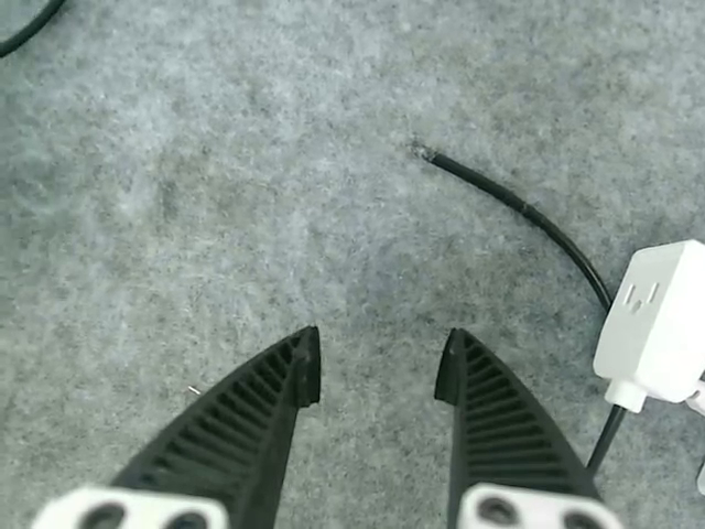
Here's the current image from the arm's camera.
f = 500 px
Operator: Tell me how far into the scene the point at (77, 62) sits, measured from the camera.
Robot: Roughly 17 cm from the viewpoint.
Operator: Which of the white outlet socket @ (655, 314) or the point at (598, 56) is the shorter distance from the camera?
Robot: Should be the white outlet socket @ (655, 314).
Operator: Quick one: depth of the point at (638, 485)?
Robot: 18 cm or so.
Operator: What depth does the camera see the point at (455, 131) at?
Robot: Somewhere near 18 cm.
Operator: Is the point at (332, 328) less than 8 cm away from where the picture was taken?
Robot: No.
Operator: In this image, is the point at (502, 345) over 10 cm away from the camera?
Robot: Yes.
